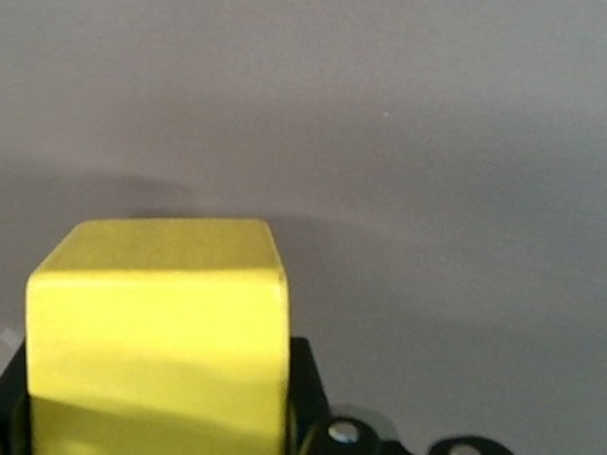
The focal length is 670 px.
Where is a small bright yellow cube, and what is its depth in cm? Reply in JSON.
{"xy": [154, 317], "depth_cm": 13.1}
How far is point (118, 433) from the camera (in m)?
0.13
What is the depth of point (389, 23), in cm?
19.6
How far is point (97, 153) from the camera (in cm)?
20.6
